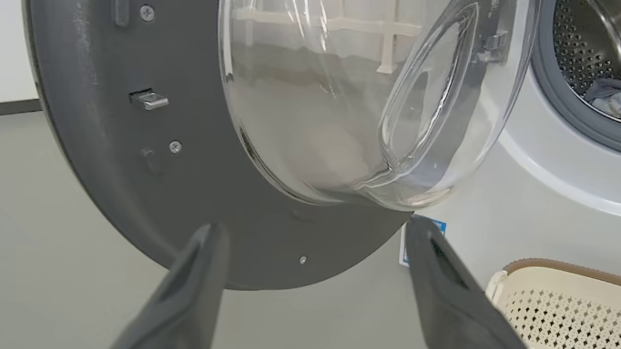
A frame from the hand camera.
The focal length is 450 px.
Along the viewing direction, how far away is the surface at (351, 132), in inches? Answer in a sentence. Along the camera's viewing axis, the surface at (351, 132) is 12.4 inches out.
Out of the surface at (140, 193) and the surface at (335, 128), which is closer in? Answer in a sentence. Of the surface at (335, 128) and the surface at (140, 193), the one nearer the lens is the surface at (140, 193).
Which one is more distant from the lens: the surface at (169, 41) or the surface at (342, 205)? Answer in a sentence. Of the two, the surface at (169, 41) and the surface at (342, 205), the farther is the surface at (342, 205).
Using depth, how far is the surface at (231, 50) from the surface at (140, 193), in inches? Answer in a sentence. Taking depth into account, the surface at (231, 50) and the surface at (140, 193) are 3.8 inches apart.
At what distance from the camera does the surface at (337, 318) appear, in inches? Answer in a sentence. The camera sees the surface at (337, 318) at a depth of 27.5 inches.
